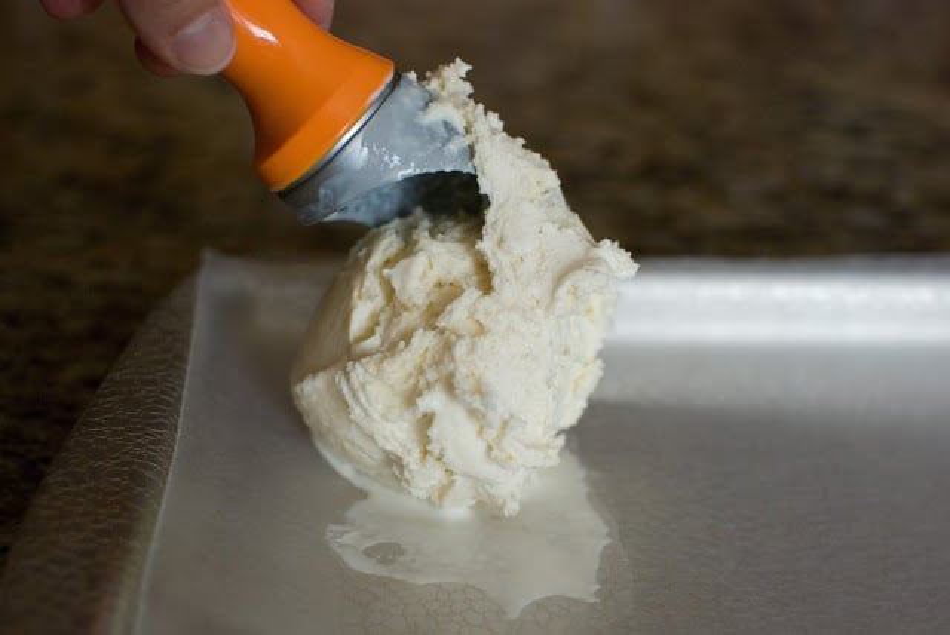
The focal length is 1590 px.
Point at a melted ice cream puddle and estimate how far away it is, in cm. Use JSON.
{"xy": [481, 540], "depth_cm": 33.7}
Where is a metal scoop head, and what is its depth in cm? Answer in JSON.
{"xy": [389, 165], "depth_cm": 32.3}
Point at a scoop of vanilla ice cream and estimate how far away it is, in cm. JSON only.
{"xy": [462, 333], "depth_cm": 32.7}
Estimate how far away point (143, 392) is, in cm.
34.5
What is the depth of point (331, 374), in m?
0.34
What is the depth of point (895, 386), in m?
0.40
